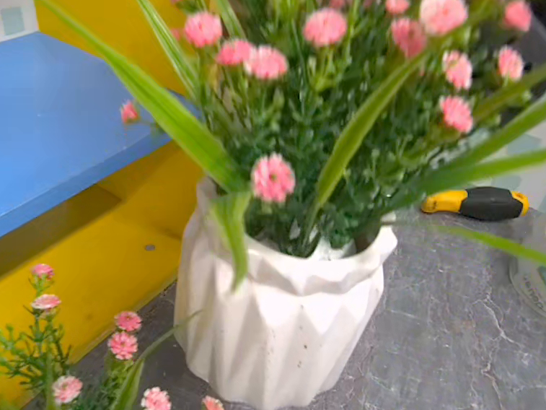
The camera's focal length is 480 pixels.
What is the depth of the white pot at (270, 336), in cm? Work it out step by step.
Real size ≈ 8.3 cm
Edge pixels: (177, 280), (364, 329)
Size in the image = √((364 - 177)² + (329 - 280)²) = 193 px
Distance from the camera = focal length × real size / size in the image = 480 × 8.3 / 193 = 20.6 cm
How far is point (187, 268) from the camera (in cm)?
20.8
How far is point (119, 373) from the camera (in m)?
0.180
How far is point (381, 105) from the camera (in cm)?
12.7
